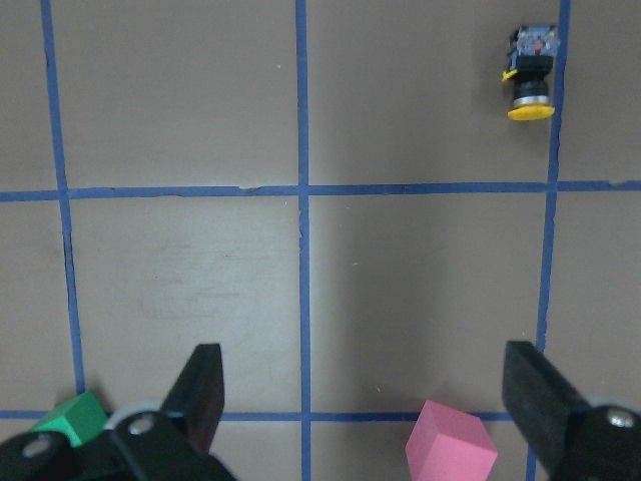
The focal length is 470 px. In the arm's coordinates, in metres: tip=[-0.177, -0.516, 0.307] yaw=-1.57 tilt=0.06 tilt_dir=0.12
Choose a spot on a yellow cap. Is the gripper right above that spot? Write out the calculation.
Yellow cap: pixel (531, 110)
Going straight down, the gripper lands at: (349, 231)
Error right in the image ≈ 0.160 m
Error up in the image ≈ 0.109 m
Image right, in the arm's axes = (cos(yaw), sin(yaw)) = (cos(-1.57), sin(-1.57)) = (0.001, -1.000)
Image up, in the arm's axes = (-sin(yaw), cos(yaw)) = (1.000, 0.001)
Move = error right × image right + error up × image up = 0.160 × (0.001, -1.000) + 0.109 × (1.000, 0.001) = (0.109, -0.160) m
Target = tip + move = (-0.177, -0.516) + (0.109, -0.160) = (-0.068, -0.676) m
Length of the move = √(0.109² + (-0.160)²) = 0.194 m
Lined up (within 0.02 m)? 0.194 ≥ 0.02, so no
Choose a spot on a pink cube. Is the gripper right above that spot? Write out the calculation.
Pink cube: pixel (451, 446)
Going straight down, the gripper lands at: (349, 231)
Error right in the image ≈ 0.090 m
Error up in the image ≈ -0.192 m
Image right, in the arm's axes = (cos(yaw), sin(yaw)) = (cos(-1.57), sin(-1.57)) = (0.001, -1.000)
Image up, in the arm's axes = (-sin(yaw), cos(yaw)) = (1.000, 0.001)
Move = error right × image right + error up × image up = 0.090 × (0.001, -1.000) + (-0.192) × (1.000, 0.001) = (-0.192, -0.090) m
Target = tip + move = (-0.177, -0.516) + (-0.192, -0.090) = (-0.369, -0.606) m
Length of the move = √((-0.192)² + (-0.090)²) = 0.212 m
Lined up (within 0.02 m)? 0.212 ≥ 0.02, so no
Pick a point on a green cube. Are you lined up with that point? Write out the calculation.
Green cube: pixel (78, 418)
Going straight down, the gripper lands at: (349, 231)
Error right in the image ≈ -0.270 m
Error up in the image ≈ -0.178 m
Image right, in the arm's axes = (cos(yaw), sin(yaw)) = (cos(-1.57), sin(-1.57)) = (0.001, -1.000)
Image up, in the arm's axes = (-sin(yaw), cos(yaw)) = (1.000, 0.001)
Move = error right × image right + error up × image up = -0.270 × (0.001, -1.000) + (-0.178) × (1.000, 0.001) = (-0.178, 0.270) m
Target = tip + move = (-0.177, -0.516) + (-0.178, 0.270) = (-0.355, -0.246) m
Length of the move = √((-0.178)² + 0.270²) = 0.323 m
Lined up (within 0.02 m)? 0.323 ≥ 0.02, so no
